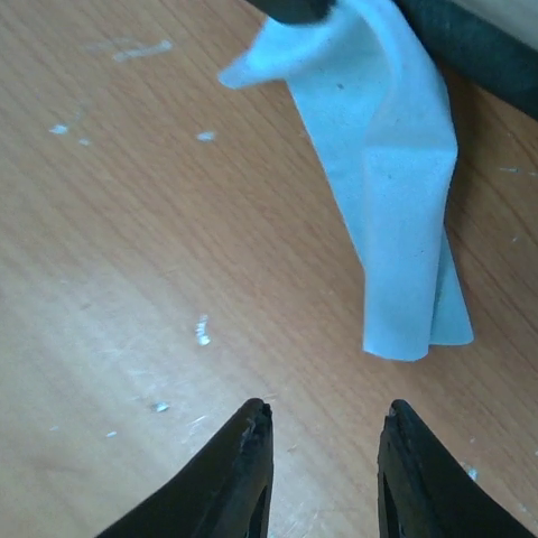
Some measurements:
[request] To line the hand up with the pale blue soft cloth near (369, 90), how far left or right, and how far up or down?
[reply] Right: 0.013 meters and up: 0.058 meters
[request] How much more forward travel do the fingers need to be level with the pale blue soft cloth?
[reply] 0.083 meters
